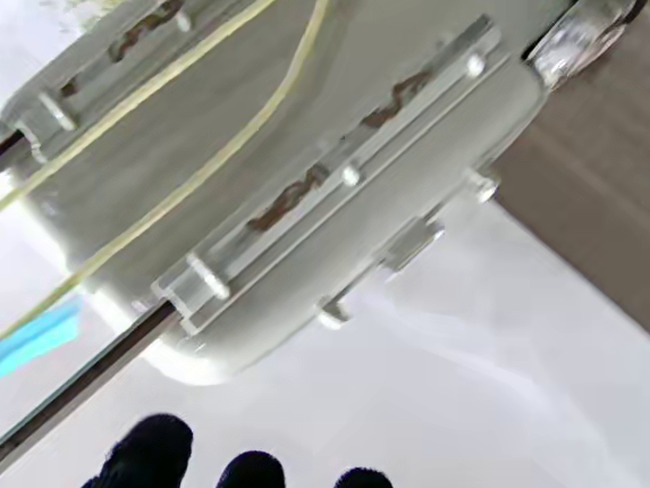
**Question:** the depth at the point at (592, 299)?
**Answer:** 51.4 centimetres

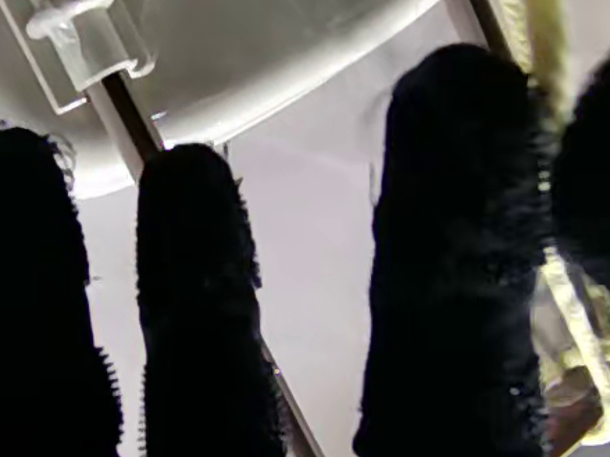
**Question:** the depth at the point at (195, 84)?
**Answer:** 22.6 centimetres

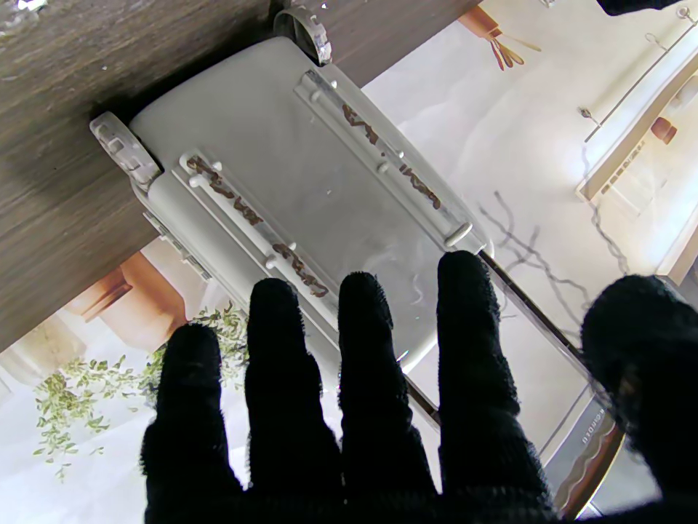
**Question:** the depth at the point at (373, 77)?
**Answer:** 59.9 centimetres

